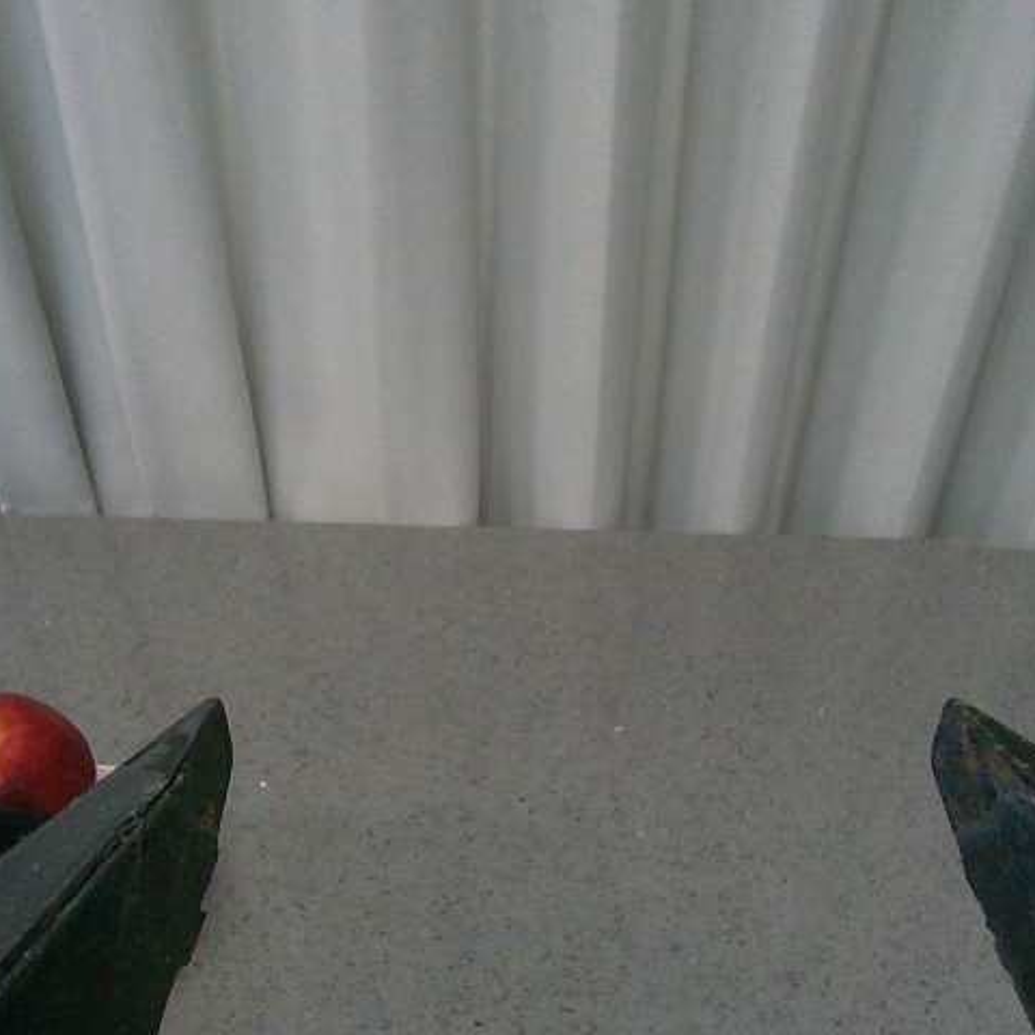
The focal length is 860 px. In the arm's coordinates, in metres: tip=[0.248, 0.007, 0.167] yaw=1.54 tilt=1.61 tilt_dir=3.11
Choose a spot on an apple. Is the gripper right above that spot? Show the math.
Apple: pixel (3, 749)
Where the gripper would land: below the image
Error right in the image ≈ -0.199 m
Error up in the image ≈ 0.170 m
Image right, in the arm's axes = (cos(yaw), sin(yaw)) = (cos(1.54), sin(1.54)) = (0.031, 1.000)
Image up, in the arm's axes = (-sin(yaw), cos(yaw)) = (-1.000, 0.031)
Move = error right × image right + error up × image up = -0.199 × (0.031, 1.000) + 0.170 × (-1.000, 0.031) = (-0.176, -0.194) m
Goal = tip + move = (0.248, 0.007) + (-0.176, -0.194) = (0.072, -0.187) m
Distance to move = √((-0.176)² + (-0.194)²) = 0.262 m
Lined up (within 0.02 m)? 0.262 ≥ 0.02, so no
